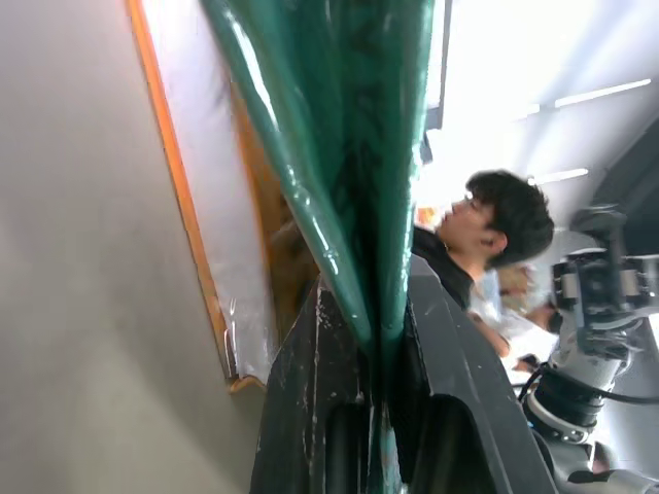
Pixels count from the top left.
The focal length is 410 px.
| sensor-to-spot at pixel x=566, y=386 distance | 13 inches |
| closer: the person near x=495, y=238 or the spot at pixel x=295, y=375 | The spot at pixel x=295, y=375 |
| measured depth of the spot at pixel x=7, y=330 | 3 inches |
